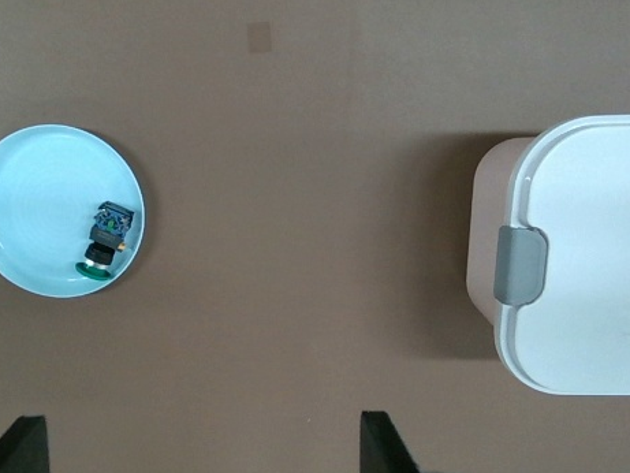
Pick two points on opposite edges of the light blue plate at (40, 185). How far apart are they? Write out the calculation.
Real size ≈ 18.5 cm
Edges: (56, 125), (56, 297)
Size in the image = 297 - 125 = 172 px
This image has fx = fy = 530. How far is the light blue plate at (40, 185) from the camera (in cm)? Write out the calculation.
Depth = focal length * real size / size in the image = 530 * 18.5 / 172 = 57.0 cm
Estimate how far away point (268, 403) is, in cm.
61.6
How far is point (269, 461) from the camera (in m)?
0.631
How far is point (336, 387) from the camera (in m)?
0.612
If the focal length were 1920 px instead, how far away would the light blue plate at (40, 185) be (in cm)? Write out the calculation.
Depth = focal length * real size / size in the image = 1920 * 18.5 / 172 = 206.5 cm
